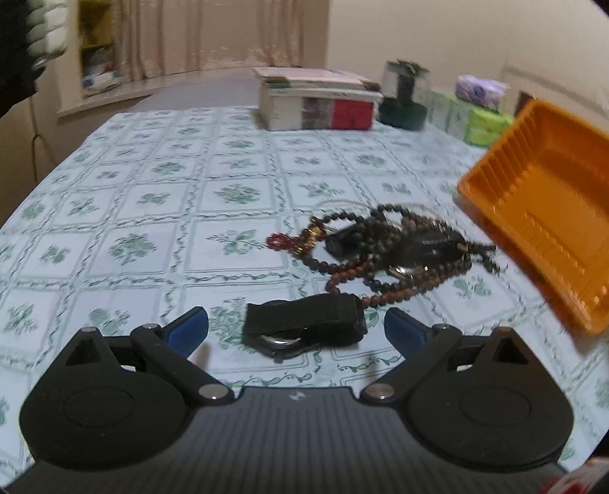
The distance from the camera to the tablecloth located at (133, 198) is 29.4 centimetres.
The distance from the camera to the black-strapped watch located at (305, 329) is 16.4 centimetres.
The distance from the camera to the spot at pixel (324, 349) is 17.2 centimetres.
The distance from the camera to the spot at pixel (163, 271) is 21.1 centimetres.
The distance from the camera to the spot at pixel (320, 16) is 116.0 centimetres.
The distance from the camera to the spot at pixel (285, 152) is 41.3 centimetres.
